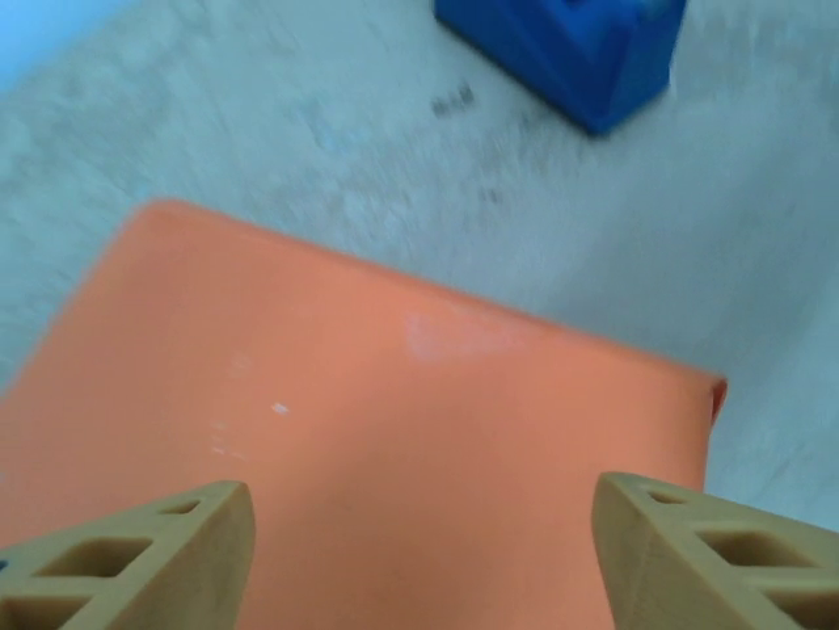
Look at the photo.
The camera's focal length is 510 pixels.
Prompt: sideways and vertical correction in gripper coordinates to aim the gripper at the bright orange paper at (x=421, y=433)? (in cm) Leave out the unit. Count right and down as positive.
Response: 0.1, 3.0

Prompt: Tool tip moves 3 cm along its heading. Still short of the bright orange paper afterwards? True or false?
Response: True.

